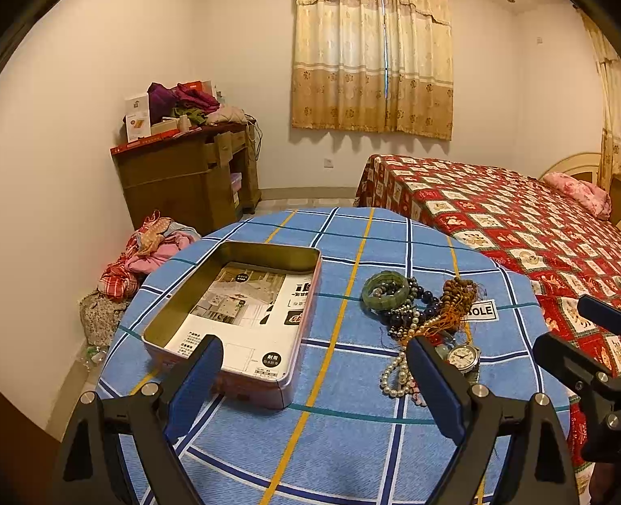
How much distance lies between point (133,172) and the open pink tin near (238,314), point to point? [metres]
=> 1.273
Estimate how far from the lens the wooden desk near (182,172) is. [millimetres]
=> 1079
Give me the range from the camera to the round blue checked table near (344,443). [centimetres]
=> 15.1
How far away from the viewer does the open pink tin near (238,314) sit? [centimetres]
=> 28.2
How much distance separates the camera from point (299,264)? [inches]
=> 13.5
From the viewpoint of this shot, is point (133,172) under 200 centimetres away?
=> Yes
